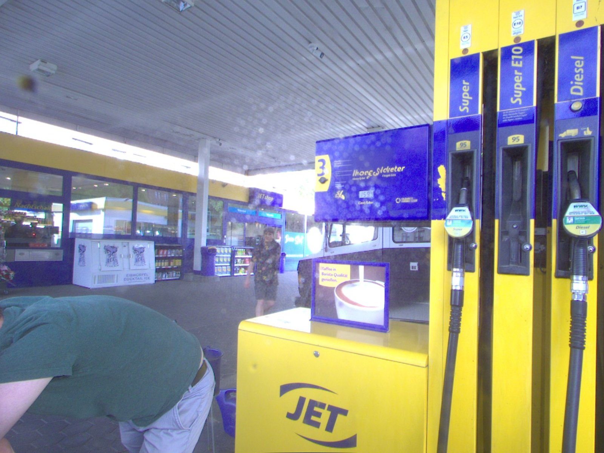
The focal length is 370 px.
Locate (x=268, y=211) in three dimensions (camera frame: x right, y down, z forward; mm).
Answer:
(-1721, -716, 19301)

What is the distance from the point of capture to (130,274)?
33.7 ft

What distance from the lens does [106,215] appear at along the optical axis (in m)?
15.5

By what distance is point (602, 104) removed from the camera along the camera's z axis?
1.12 metres

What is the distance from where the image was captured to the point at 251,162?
15.9 metres

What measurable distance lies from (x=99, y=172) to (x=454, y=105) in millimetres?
11138

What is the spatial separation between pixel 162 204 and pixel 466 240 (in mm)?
17726

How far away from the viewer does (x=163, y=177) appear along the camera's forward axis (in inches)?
477

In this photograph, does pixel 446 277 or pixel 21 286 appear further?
pixel 21 286

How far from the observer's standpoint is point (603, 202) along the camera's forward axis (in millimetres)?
1127

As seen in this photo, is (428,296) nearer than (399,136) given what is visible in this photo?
No

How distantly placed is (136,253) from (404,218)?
406 inches

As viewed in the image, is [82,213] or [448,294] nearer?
[448,294]

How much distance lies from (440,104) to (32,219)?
50.8 feet

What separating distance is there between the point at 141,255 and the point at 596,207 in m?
10.9

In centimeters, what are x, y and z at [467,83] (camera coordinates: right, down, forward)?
(52, -43, 115)

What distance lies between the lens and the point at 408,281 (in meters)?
5.34

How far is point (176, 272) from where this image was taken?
12064 millimetres

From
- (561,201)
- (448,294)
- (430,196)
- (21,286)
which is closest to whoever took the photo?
(561,201)

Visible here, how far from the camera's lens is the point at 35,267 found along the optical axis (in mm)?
9252

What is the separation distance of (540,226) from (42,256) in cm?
1096

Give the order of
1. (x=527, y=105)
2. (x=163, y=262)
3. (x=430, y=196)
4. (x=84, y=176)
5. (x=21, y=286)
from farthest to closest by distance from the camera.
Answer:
(x=163, y=262)
(x=84, y=176)
(x=21, y=286)
(x=430, y=196)
(x=527, y=105)

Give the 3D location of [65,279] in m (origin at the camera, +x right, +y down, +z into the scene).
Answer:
(-6.19, 1.33, 9.80)
